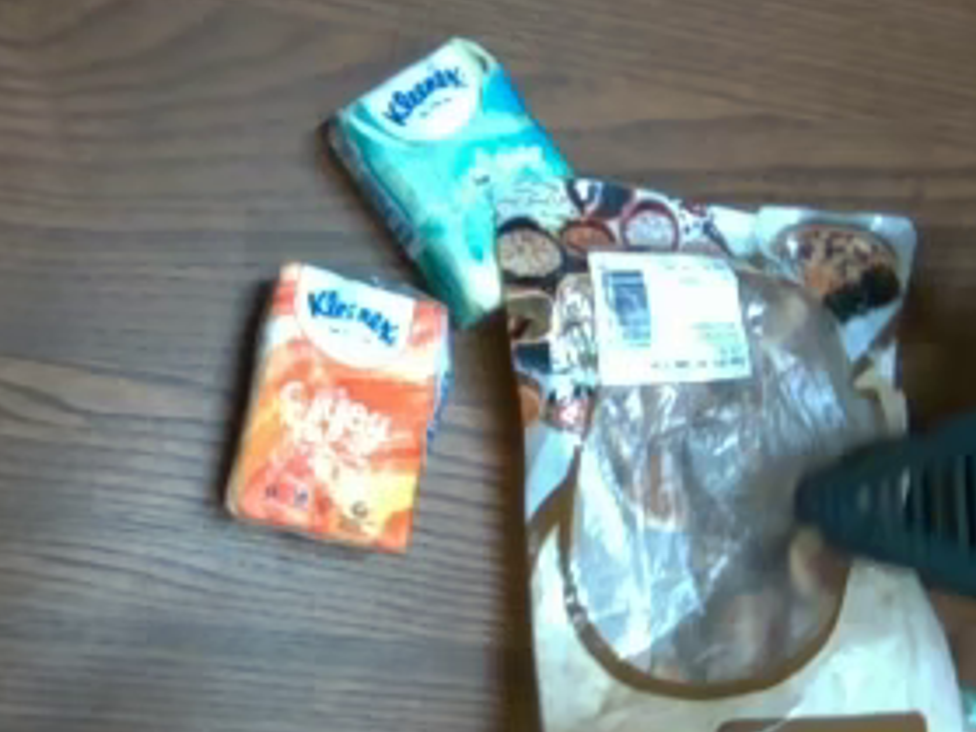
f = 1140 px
The width of the orange packet at (351, 373) is 5 centimetres.
The distance between the lens and the orange packet at (351, 373) is 32 centimetres.
The teal packet at (442, 145) sits 34 centimetres from the camera.
